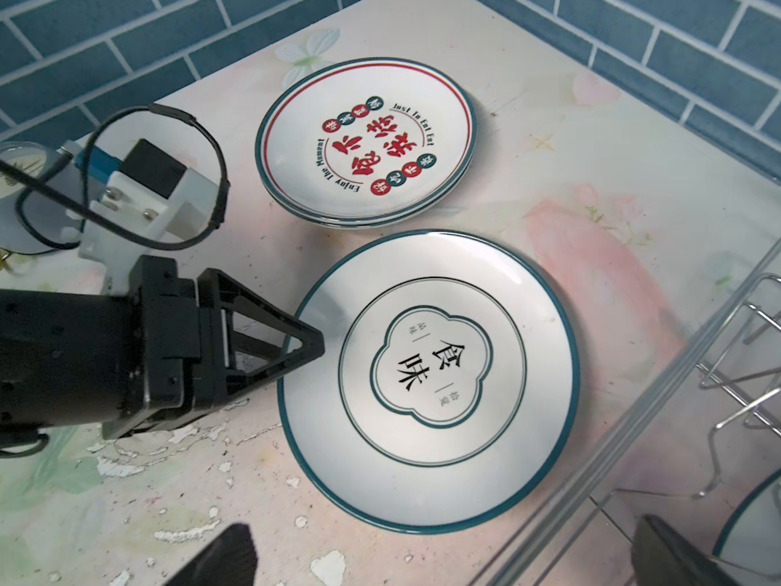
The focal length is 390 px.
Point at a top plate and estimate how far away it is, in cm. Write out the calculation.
Location: (365, 141)
Opposite edges: (256, 151), (475, 133)
Apparent size = √((475 − 256)² + (151 − 133)²) = 220 px
Physical size ≈ 19.9 cm
Depth = focal length × physical size ÷ apparent size = 390 × 19.9 ÷ 220 = 35.3 cm
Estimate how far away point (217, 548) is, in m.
0.081
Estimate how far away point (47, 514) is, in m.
0.253
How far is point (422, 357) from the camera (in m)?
0.288
